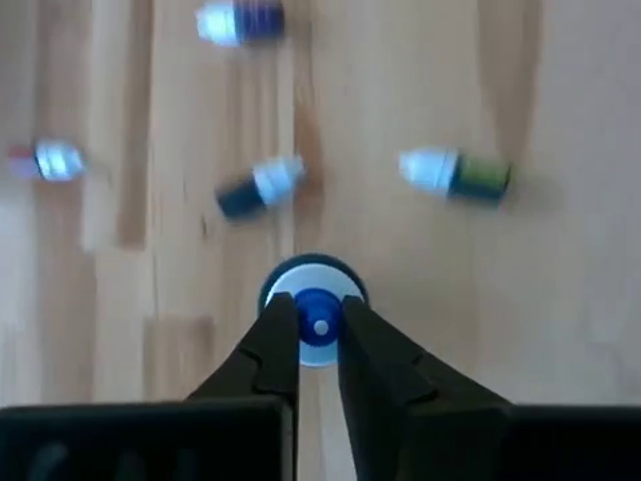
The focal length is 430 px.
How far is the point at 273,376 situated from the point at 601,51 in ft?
0.750

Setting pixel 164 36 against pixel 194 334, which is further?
pixel 164 36

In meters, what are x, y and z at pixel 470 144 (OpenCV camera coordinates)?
(0.073, -0.046, 0.217)

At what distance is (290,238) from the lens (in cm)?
22.8

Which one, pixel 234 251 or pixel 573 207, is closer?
pixel 573 207

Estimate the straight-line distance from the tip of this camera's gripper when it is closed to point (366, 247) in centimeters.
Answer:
11.4

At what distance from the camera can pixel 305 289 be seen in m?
0.113

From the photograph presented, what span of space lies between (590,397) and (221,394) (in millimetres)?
198

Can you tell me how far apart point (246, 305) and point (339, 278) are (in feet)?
0.401

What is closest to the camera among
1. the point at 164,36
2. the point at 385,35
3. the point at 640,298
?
the point at 640,298

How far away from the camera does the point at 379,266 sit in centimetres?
21.9

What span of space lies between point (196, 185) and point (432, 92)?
0.134 meters

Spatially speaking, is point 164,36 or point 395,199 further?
point 164,36

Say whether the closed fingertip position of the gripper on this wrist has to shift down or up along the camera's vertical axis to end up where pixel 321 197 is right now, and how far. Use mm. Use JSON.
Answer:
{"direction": "up", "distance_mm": 43}

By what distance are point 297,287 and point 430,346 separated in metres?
0.119

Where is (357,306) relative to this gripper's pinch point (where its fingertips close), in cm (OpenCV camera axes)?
(0.7, -0.5, -1.0)

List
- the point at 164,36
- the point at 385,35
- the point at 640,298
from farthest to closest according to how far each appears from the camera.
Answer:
the point at 164,36, the point at 385,35, the point at 640,298

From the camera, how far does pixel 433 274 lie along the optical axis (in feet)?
0.702

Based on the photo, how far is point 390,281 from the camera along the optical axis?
0.712 feet

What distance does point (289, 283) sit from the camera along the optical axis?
0.383 ft

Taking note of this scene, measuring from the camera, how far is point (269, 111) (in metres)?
0.237

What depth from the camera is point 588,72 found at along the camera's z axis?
211mm

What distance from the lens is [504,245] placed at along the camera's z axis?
0.210 m

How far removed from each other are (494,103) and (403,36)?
0.190 feet

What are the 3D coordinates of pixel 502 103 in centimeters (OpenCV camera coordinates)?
(8.8, -6.6, 21.6)

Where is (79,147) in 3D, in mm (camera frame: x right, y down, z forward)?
(-149, -57, 256)

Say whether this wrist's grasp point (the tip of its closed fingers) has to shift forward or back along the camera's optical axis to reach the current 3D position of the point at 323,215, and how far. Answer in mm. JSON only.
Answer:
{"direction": "forward", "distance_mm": 116}
